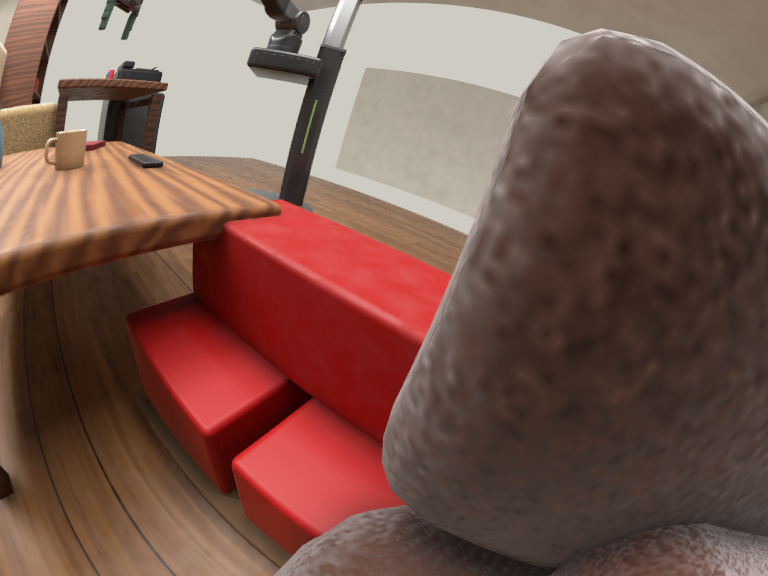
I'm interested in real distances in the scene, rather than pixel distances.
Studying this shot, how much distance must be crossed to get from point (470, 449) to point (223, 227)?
42.0 cm

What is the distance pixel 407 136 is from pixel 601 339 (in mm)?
6502

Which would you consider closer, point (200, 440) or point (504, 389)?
point (504, 389)

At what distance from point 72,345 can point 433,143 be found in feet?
20.369

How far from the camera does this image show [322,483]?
27.1 cm

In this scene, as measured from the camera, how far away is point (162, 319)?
0.399 metres

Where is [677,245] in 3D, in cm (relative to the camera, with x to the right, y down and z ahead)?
(8.6, -1.2, 5.3)

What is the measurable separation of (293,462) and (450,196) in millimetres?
5904

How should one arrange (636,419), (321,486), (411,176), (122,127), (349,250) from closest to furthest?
(636,419), (321,486), (349,250), (122,127), (411,176)

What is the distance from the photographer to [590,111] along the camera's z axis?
6.2 centimetres

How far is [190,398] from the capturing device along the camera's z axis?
302mm

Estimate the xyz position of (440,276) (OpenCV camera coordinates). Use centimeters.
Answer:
(8.6, -1.7, 43.6)

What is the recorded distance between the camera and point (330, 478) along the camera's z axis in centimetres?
27.9

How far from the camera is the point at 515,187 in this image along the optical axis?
93 millimetres

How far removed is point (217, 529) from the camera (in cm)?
31.8

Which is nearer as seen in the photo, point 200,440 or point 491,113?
point 200,440

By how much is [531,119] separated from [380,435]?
1.165ft

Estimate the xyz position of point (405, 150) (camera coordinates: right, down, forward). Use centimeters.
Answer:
(46.3, -296.2, 578.3)

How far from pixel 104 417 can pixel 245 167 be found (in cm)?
405.5

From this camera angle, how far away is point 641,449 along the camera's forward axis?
6.8cm

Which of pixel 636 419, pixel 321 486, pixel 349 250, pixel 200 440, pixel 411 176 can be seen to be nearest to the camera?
pixel 636 419

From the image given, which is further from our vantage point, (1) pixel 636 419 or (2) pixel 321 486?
(2) pixel 321 486

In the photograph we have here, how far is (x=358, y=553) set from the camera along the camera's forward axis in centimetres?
15.6
